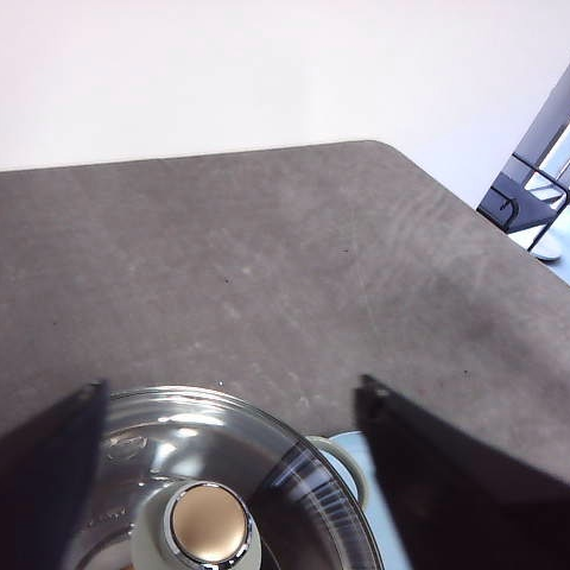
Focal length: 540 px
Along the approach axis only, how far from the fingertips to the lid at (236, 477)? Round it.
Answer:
8 inches
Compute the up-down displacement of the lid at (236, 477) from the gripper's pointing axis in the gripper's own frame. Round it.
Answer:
down by 8 inches
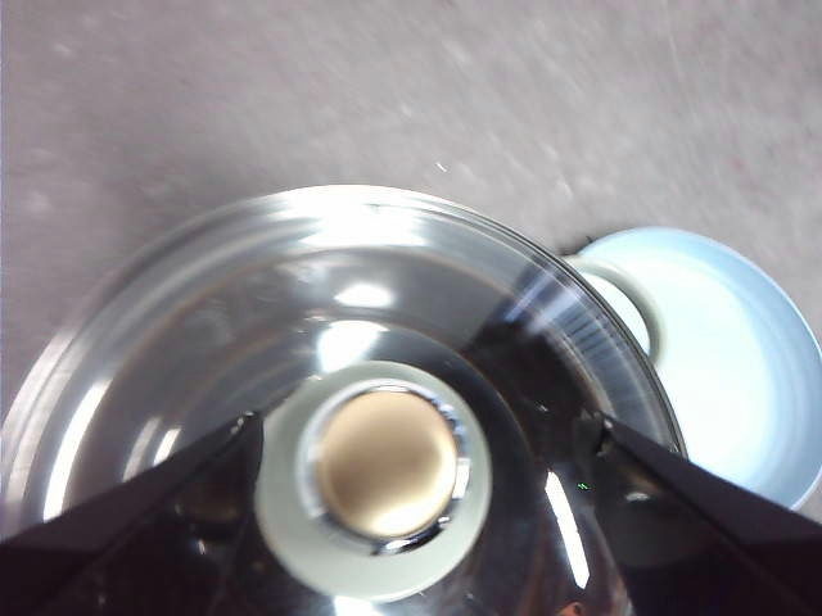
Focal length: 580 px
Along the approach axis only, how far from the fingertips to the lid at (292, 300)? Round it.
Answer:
5 inches
